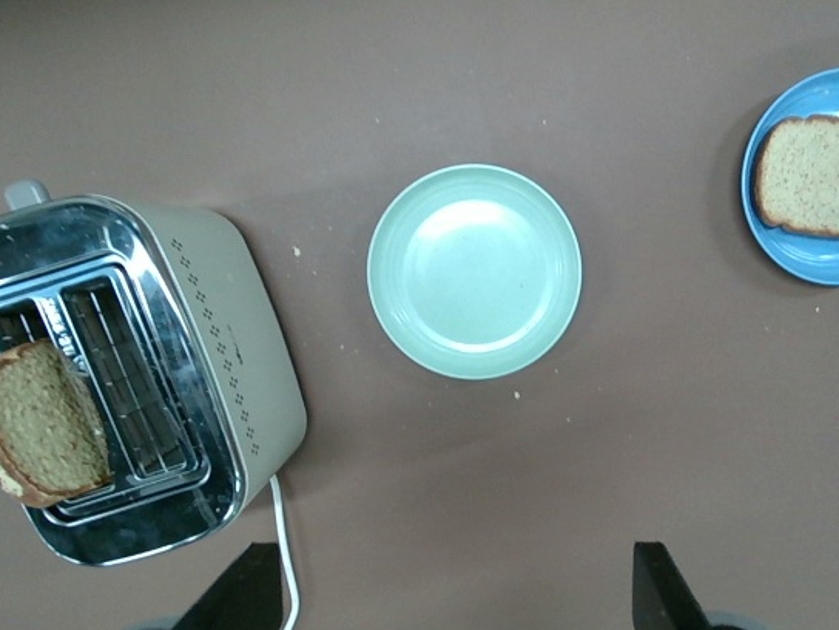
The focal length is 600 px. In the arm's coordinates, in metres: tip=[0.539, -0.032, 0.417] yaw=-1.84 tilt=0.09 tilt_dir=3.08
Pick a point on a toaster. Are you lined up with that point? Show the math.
Toaster: pixel (150, 295)
Going straight down, the gripper lands at: (478, 320)
Offset right in the picture: about -0.212 m
Offset up in the picture: about 0.048 m
Picture right, in the arm's axes = (cos(yaw), sin(yaw)) = (cos(-1.84), sin(-1.84)) = (-0.266, -0.964)
Picture up, in the arm's axes = (-sin(yaw), cos(yaw)) = (0.964, -0.266)
Move = offset right * picture right + offset up * picture up = -0.212 * (-0.266, -0.964) + 0.048 * (0.964, -0.266) = (0.103, 0.192) m
Goal = tip + move = (0.539, -0.032) + (0.103, 0.192) = (0.642, 0.160) m
Length of the move = sqrt(0.103^2 + 0.192^2) = 0.218 m
Lined up (within 0.02 m)? 0.218 >= 0.02, so no
